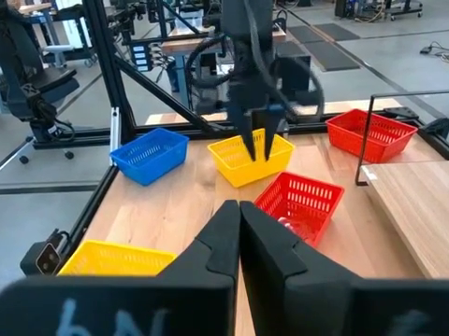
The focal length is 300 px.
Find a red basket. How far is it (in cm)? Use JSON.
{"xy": [299, 200], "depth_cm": 54.7}
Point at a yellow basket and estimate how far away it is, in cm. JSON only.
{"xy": [241, 171], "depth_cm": 59.9}
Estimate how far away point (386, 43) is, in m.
4.597
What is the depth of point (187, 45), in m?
2.120
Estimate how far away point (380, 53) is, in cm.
421.6
